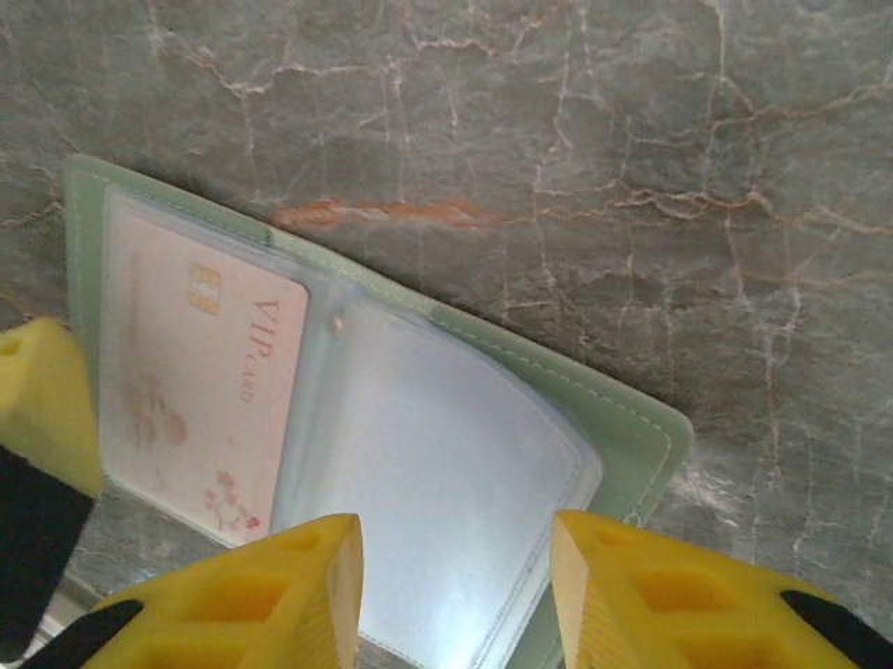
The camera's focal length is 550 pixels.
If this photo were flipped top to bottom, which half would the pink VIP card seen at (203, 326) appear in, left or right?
left
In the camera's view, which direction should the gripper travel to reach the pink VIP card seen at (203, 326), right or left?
left
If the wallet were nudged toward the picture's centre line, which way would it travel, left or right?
right
